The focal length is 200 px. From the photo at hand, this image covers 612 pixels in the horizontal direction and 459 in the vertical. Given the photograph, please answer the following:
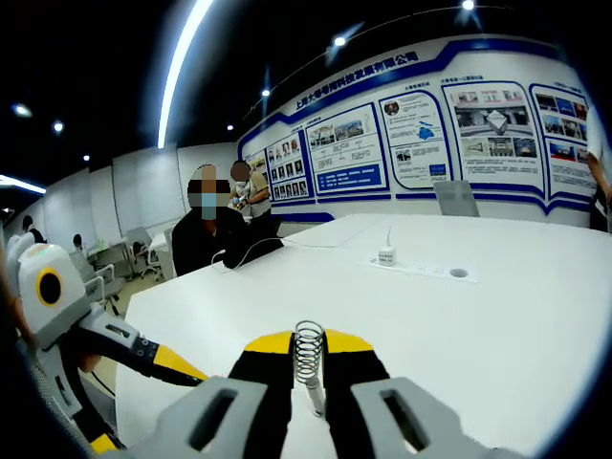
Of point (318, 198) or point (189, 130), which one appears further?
point (189, 130)

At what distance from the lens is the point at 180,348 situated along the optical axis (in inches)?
9.47

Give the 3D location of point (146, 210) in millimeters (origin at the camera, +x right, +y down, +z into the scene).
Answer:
(-3513, -555, 3271)

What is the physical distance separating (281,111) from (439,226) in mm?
3323

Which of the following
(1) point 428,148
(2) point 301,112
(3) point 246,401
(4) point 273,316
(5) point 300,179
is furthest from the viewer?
(5) point 300,179

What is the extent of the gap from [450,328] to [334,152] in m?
2.655

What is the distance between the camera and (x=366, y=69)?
5.637 feet

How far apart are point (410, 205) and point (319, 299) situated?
2.048 metres

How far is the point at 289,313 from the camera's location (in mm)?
328

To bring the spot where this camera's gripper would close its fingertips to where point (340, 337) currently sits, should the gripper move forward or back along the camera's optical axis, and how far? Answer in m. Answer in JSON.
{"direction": "back", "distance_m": 0.029}

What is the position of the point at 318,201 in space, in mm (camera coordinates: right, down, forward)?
(143, -541, 3053)

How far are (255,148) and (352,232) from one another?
3854mm

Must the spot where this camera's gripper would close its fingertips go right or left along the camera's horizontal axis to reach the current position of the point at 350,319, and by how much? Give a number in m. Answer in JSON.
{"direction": "right", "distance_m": 0.058}

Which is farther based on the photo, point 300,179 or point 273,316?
point 300,179

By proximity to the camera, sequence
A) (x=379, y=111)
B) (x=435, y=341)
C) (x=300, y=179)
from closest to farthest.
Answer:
(x=435, y=341) < (x=379, y=111) < (x=300, y=179)

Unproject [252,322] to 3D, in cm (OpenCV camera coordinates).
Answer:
(-9.6, 14.7, 31.1)

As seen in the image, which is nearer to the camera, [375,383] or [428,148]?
[375,383]

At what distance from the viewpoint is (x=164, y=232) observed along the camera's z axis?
1.065m

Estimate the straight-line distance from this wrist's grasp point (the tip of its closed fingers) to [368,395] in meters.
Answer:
0.080

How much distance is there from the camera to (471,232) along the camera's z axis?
0.517m

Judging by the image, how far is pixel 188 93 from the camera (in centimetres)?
219.2

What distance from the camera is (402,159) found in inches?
74.84

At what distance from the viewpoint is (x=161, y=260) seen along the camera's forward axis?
213.8 cm

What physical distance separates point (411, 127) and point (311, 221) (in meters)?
2.145

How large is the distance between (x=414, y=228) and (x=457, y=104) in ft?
5.515

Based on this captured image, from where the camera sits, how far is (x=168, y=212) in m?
3.647

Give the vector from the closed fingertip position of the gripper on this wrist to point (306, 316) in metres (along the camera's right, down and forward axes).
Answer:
(-0.009, 0.069, 0.184)
